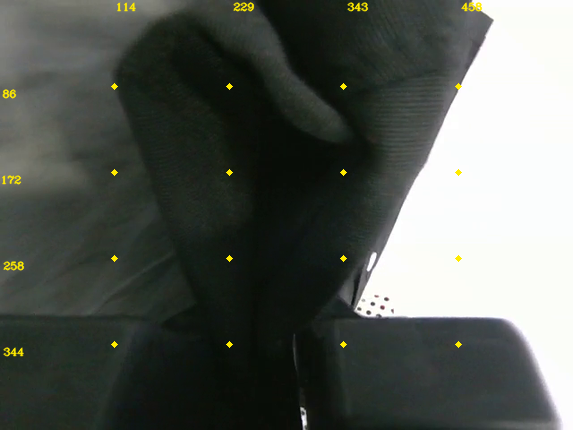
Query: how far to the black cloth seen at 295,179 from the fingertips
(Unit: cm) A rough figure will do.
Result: Around 8 cm.
